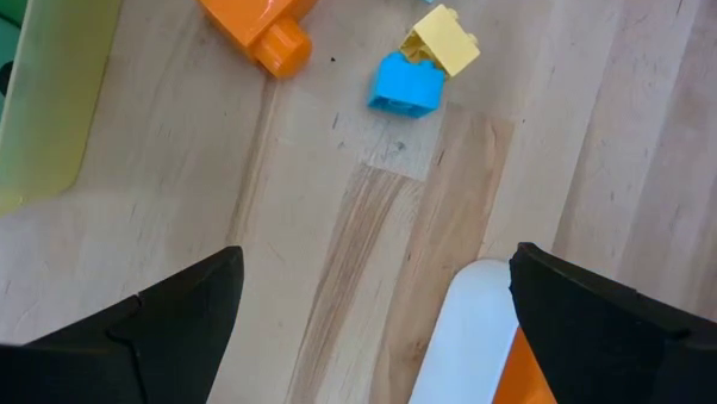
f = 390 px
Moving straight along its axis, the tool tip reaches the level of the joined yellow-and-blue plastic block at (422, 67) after ten centimetres.
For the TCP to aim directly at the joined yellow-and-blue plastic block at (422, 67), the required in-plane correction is three centimetres to the right and five centimetres up.
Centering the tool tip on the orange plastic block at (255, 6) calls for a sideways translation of five centimetres to the left.
